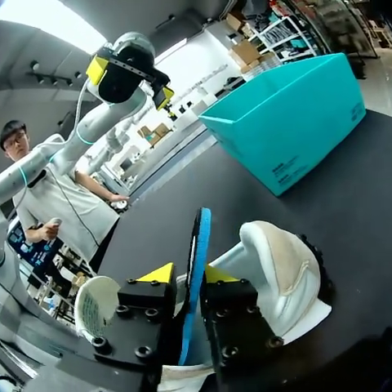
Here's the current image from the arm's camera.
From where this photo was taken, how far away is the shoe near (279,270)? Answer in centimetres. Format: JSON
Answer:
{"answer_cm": 8.6}
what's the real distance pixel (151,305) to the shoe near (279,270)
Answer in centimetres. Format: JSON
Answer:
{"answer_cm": 7.3}
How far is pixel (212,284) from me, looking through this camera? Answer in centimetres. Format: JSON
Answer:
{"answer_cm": 8.2}
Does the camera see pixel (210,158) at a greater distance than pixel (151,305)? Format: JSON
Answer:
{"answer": true}
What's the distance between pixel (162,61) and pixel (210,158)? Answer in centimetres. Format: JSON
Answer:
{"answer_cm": 452.2}
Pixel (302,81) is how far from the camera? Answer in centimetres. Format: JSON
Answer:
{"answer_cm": 16.7}
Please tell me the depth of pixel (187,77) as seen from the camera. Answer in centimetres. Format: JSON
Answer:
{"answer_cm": 366.1}
